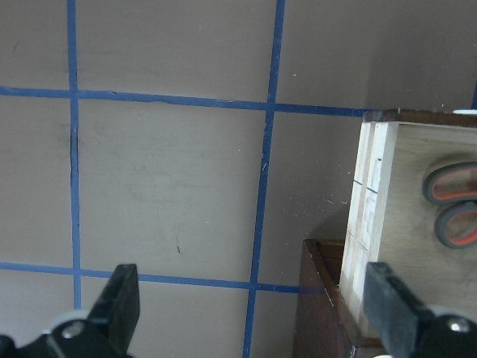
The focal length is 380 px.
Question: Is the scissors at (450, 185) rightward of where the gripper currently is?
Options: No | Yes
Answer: Yes

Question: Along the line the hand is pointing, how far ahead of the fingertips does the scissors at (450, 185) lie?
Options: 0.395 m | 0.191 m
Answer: 0.191 m

